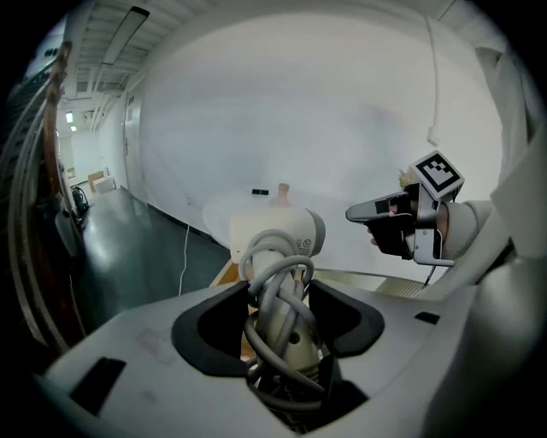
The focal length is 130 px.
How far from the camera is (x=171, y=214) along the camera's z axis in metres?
1.38

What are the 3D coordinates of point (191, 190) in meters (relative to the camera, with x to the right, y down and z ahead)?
(-0.803, -0.265, 1.089)

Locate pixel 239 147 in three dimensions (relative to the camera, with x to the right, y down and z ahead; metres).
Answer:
(-0.246, -0.475, 0.789)

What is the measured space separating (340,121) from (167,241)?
5.962 feet

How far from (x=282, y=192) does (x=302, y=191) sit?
447 mm

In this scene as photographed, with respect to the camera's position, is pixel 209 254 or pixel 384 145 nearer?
pixel 384 145

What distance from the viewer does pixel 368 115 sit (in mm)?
487

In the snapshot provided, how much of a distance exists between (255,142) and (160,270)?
1301mm

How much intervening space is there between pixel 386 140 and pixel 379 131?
0.215 feet

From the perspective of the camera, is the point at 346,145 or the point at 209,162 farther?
the point at 209,162

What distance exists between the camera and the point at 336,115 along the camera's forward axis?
547 mm

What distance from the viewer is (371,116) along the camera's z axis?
1.588ft

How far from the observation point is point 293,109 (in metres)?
0.60

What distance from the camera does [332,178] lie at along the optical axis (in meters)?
0.69

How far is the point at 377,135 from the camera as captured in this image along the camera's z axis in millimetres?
514

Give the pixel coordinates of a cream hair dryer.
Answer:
(277, 231)

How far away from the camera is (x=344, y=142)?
59.0 cm

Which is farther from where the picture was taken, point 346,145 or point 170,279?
point 170,279
